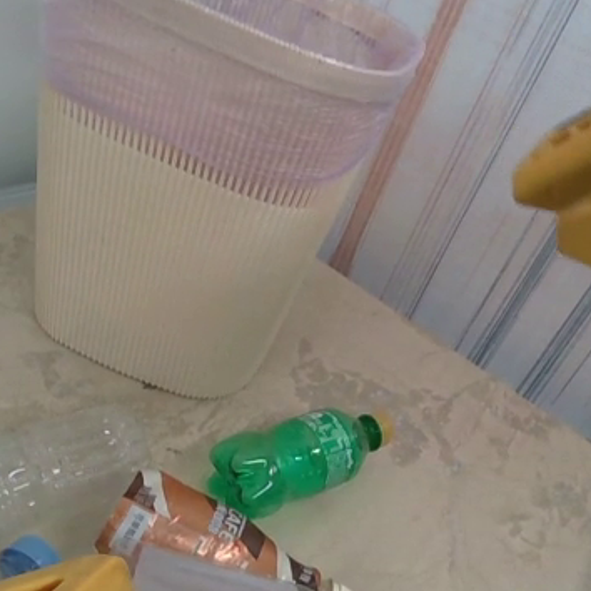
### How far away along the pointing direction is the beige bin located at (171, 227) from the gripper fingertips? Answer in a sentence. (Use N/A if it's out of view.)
The remaining forward travel before the fingers are even with the beige bin located at (171, 227) is 0.367 m.

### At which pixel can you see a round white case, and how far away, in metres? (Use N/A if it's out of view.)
N/A

